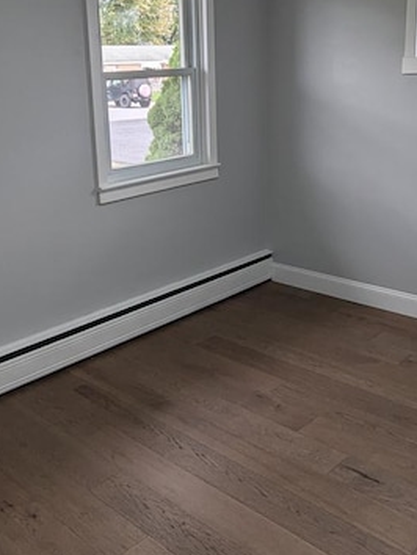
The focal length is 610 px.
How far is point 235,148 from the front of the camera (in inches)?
159

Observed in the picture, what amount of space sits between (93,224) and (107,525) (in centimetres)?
159

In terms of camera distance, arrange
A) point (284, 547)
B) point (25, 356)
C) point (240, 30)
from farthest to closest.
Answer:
point (240, 30) → point (25, 356) → point (284, 547)

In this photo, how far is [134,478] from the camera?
2.45m

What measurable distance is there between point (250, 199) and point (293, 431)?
1934mm

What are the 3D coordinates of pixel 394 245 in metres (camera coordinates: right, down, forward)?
(1.12, -0.22, 3.83)

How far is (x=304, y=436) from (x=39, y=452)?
1114 mm

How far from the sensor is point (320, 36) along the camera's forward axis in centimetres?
376

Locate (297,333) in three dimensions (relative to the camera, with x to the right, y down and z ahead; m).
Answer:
(0.50, 0.30, 3.67)

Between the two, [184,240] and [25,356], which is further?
[184,240]

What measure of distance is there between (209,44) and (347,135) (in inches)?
40.6

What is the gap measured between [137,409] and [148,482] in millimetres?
512

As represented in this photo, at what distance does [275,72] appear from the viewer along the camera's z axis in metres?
4.06

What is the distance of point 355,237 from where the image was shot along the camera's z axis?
400 centimetres

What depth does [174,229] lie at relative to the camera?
377cm

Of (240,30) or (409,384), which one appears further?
(240,30)

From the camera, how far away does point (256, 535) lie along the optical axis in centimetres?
218

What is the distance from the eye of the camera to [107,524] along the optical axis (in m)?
2.22

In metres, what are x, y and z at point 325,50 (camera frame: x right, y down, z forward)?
(0.73, -1.43, 3.76)

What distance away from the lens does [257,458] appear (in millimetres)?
2570

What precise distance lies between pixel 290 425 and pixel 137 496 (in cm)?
77

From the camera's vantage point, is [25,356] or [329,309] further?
[329,309]

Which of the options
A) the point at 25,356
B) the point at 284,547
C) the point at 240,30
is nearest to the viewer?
the point at 284,547
